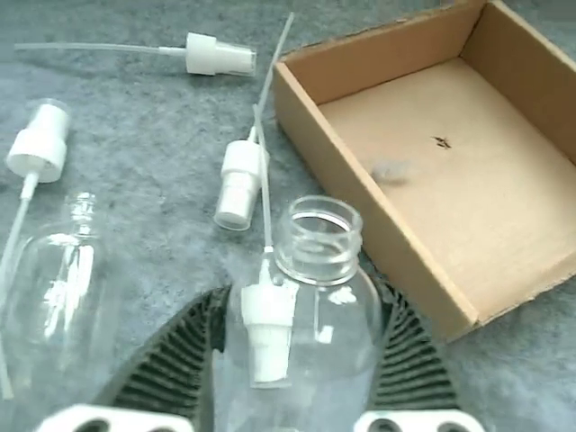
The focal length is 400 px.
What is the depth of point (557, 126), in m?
0.239
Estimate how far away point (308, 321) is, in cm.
10.0
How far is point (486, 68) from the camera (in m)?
0.263
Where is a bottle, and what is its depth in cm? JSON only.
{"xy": [304, 328], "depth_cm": 9.9}
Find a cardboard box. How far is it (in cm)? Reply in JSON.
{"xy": [472, 238], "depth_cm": 20.2}
